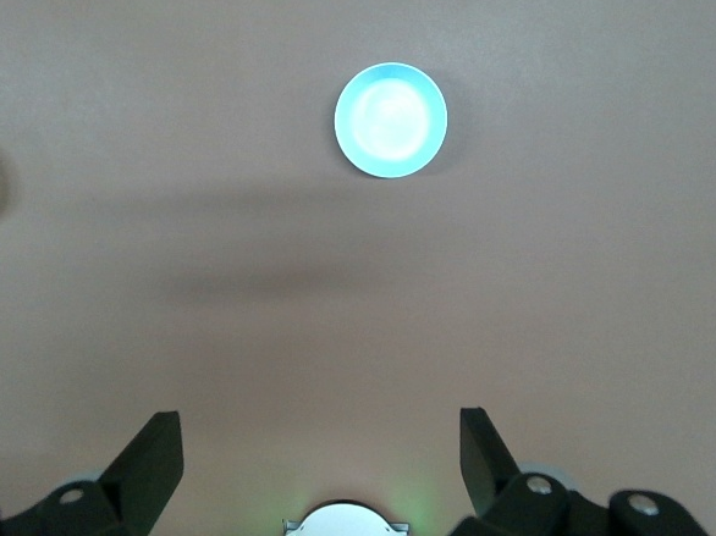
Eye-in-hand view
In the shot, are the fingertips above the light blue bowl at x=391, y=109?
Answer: No.
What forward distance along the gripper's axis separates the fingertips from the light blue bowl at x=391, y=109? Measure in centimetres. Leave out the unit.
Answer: 39.1
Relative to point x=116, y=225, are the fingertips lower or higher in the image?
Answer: Lower.
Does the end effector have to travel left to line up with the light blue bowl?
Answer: No.
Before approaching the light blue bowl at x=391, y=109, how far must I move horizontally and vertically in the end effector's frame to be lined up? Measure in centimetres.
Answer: right: 5.9, then up: 16.9
